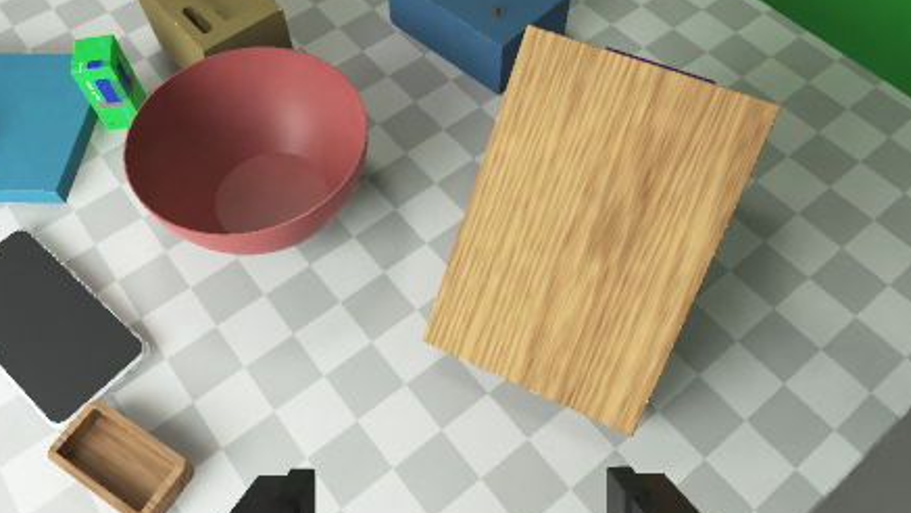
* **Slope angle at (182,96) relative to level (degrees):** 78
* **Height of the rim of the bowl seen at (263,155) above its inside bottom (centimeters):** 6.9
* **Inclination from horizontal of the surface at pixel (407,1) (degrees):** 89
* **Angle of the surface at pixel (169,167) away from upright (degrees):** 30
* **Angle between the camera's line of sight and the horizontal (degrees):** 60
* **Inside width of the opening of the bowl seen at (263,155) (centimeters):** 14.9
